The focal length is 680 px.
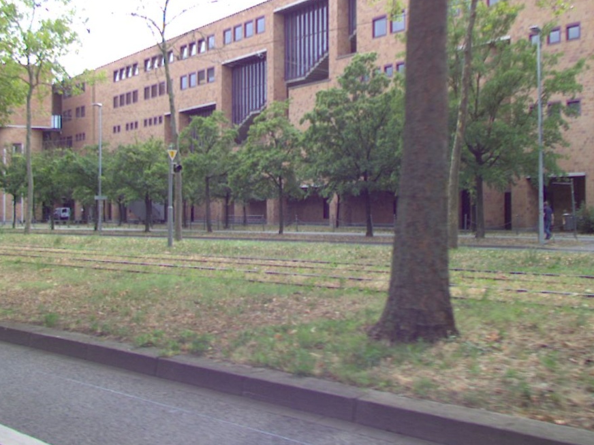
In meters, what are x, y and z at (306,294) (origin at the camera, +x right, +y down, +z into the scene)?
(0.12, 1.00, 9.74)

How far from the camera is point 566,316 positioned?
760cm

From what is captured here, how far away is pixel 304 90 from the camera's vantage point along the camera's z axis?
193 ft

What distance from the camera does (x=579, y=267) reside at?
14.8m

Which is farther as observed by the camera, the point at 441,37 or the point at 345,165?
the point at 345,165

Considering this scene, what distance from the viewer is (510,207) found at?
48.1 meters

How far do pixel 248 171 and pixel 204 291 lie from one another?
26.4 meters

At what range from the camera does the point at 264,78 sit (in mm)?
69260

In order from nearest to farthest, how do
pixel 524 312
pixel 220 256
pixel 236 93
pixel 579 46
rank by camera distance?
pixel 524 312, pixel 220 256, pixel 579 46, pixel 236 93

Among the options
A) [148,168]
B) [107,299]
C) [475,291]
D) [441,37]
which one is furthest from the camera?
[148,168]

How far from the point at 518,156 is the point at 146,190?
76.1 feet

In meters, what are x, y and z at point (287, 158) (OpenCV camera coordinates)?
(-0.57, -3.55, 38.72)

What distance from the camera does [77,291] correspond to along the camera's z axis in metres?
11.0

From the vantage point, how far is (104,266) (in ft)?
55.9

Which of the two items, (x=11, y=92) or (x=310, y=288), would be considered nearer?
(x=310, y=288)

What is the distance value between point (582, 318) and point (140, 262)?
13278mm

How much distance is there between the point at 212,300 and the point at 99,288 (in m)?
2.91

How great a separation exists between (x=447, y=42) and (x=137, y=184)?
37.9m

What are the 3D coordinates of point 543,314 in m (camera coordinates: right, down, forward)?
(2.75, 0.99, 7.82)

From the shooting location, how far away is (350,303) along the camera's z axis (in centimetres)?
872

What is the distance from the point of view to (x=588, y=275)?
1370 cm

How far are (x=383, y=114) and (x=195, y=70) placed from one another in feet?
141

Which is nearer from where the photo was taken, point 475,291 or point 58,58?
point 475,291
